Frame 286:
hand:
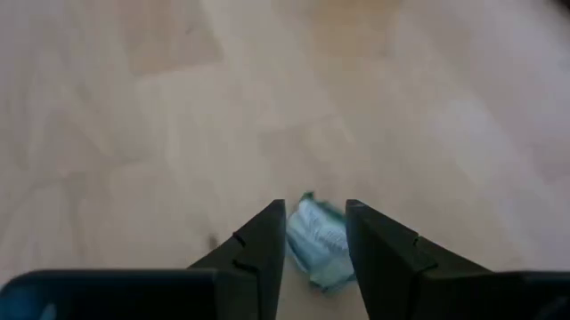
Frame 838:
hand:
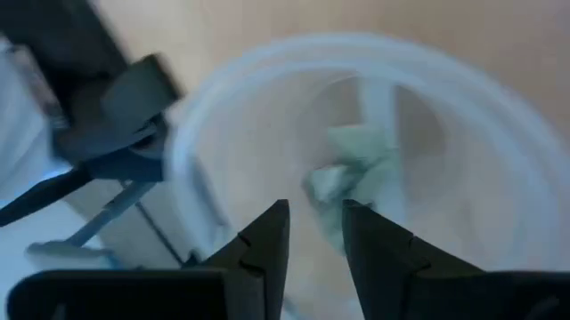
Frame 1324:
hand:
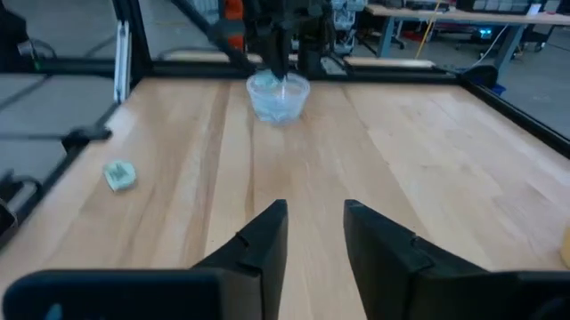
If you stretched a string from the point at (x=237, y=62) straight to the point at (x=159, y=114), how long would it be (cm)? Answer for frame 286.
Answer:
4.9 centimetres.
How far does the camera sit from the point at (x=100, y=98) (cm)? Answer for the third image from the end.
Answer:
13.0 centimetres.
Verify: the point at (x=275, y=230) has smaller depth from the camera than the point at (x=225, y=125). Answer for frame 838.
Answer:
Yes.
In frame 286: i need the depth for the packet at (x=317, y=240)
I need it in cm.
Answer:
11.6 centimetres.
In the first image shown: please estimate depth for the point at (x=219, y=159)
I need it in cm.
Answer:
12.7 centimetres.
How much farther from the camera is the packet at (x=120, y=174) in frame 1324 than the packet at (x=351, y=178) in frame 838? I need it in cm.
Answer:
21.5 centimetres.
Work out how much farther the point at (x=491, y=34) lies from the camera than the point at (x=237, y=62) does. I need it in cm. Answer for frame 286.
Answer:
5.3 centimetres.
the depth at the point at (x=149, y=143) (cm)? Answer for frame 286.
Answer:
12.5 centimetres.
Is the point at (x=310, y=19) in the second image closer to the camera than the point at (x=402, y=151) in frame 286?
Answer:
Yes.
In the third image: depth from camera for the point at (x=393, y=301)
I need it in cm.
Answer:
6.7 centimetres.
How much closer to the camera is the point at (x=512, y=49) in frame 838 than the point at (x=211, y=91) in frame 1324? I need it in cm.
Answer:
48.1 centimetres.
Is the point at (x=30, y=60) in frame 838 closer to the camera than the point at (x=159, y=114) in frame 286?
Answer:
No.
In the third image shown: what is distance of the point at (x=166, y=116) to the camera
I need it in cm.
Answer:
47.6 centimetres.
